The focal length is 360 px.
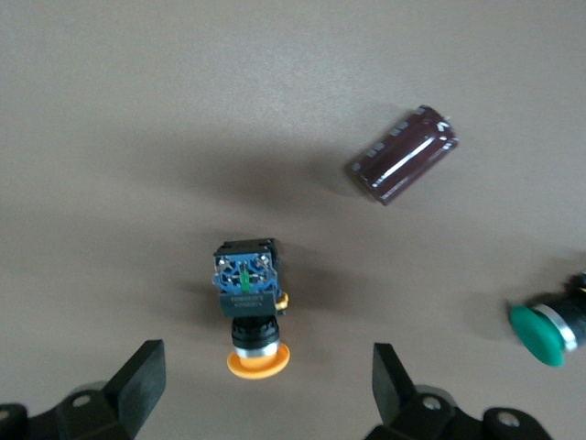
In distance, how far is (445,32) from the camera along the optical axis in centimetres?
19.1

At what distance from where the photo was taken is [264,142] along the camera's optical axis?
0.680ft

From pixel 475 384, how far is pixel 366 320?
0.307ft

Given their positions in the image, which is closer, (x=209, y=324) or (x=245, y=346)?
(x=245, y=346)

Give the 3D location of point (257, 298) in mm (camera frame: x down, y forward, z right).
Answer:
(44, 202, -21)

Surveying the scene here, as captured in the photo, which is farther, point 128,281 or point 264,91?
point 128,281

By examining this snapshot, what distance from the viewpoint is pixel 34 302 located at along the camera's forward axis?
0.235 meters

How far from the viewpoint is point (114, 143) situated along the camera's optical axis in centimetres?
20.8

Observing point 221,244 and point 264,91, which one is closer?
point 264,91

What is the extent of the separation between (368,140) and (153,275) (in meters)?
0.159

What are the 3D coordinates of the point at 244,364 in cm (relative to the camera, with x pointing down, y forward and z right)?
(8.7, 21.4, -3.1)

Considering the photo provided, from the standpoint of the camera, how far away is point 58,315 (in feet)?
0.779

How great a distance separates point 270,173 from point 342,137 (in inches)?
1.87

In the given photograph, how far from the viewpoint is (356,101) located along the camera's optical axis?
20.1cm

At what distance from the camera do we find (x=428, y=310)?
233 mm

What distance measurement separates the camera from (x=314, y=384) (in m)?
0.249

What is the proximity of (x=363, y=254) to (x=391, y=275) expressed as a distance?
24mm

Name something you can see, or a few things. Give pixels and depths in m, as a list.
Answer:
- green-capped button (545, 332): 0.208 m
- maroon capacitor (404, 156): 0.186 m
- yellow button (248, 306): 0.203 m
